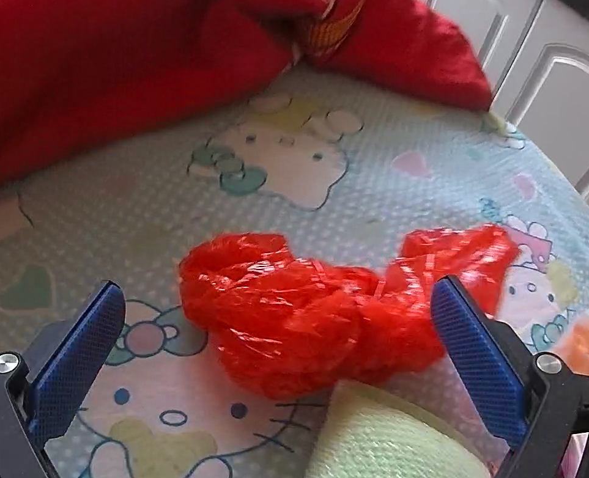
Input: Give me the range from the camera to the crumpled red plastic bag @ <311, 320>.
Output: ~4.8 inches
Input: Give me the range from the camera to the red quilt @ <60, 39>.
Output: ~5.9 inches
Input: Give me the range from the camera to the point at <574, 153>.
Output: ~24.9 inches
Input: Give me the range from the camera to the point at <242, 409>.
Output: ~5.8 inches
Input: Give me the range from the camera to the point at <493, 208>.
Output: ~10.1 inches
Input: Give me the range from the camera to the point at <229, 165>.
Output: ~8.7 inches
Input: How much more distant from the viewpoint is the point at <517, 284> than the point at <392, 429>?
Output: ~3.7 inches
